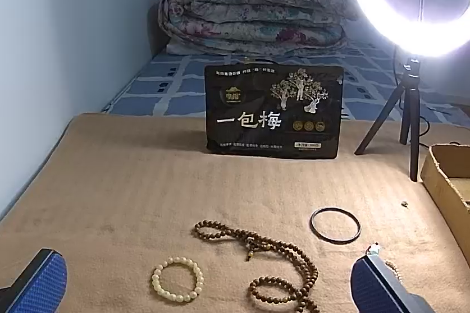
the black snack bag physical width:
6 inches
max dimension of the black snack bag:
9 inches
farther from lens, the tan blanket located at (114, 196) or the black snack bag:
the black snack bag
